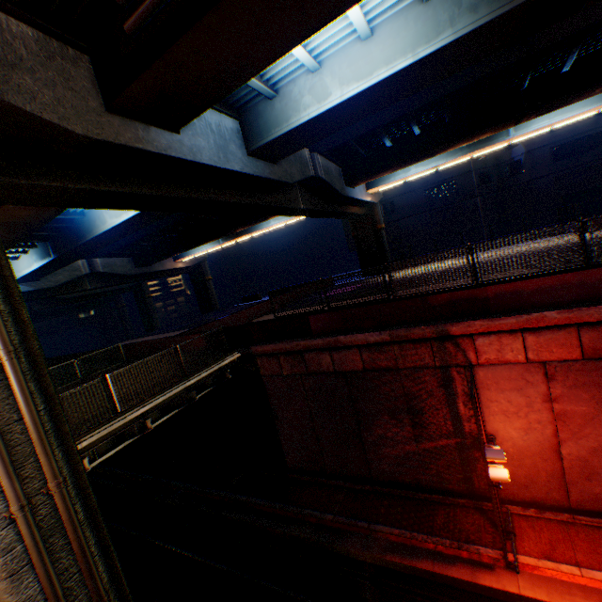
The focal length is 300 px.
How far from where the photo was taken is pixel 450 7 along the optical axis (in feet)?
26.3

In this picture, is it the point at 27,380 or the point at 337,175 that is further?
the point at 337,175

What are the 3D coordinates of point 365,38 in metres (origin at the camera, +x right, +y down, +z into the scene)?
(1.92, -7.83, 8.96)

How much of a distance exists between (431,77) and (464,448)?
39.9 feet

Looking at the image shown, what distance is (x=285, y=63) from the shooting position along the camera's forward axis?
960 cm

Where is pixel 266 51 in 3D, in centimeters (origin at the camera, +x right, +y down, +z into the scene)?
(-77, -558, 673)

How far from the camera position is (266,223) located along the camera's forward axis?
3144 cm

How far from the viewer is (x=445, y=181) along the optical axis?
36562 millimetres

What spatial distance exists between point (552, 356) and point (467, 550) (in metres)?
6.05

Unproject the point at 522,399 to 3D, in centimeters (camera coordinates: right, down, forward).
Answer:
(650, 288, 883)

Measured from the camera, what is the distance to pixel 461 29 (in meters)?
8.01

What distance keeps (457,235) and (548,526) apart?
3422cm

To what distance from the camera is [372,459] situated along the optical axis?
11.7 meters

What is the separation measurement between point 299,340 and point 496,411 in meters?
6.82

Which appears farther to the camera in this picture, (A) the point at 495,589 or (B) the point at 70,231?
(B) the point at 70,231

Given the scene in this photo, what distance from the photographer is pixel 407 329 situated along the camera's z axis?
31.9 ft

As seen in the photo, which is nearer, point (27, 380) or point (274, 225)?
point (27, 380)

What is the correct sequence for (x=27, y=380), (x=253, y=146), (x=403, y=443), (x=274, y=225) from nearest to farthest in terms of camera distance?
(x=27, y=380), (x=403, y=443), (x=253, y=146), (x=274, y=225)

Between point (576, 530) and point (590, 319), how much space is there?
609 cm

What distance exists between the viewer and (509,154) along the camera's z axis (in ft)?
112

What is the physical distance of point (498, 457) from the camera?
7.41 metres

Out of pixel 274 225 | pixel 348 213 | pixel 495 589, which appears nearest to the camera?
pixel 495 589

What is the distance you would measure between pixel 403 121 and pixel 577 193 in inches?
1186
